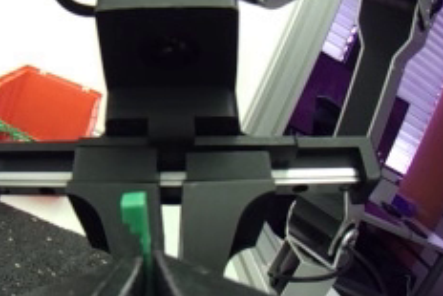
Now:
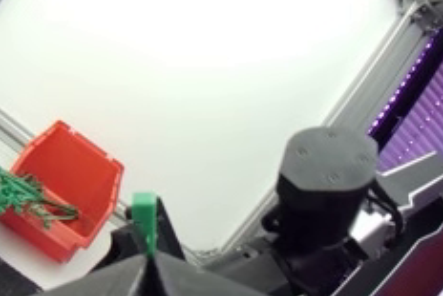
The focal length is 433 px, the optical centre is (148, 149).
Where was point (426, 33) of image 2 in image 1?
out of view
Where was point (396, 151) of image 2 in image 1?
hidden
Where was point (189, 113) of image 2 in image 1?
hidden
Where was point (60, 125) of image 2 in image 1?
[28, 69]
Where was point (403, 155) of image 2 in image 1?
hidden
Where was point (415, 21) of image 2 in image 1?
out of view
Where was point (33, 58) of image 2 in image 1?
out of view
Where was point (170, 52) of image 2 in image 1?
out of view
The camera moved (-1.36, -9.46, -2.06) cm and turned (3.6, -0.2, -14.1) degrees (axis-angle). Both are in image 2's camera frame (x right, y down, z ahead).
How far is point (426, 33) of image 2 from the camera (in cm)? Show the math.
Same point in image 1: out of view, so can't triangulate
Depth by eye ≈ 74.9 cm
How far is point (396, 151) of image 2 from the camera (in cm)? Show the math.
Same point in image 1: hidden, so can't triangulate
Depth by eye ≈ 250.8 cm
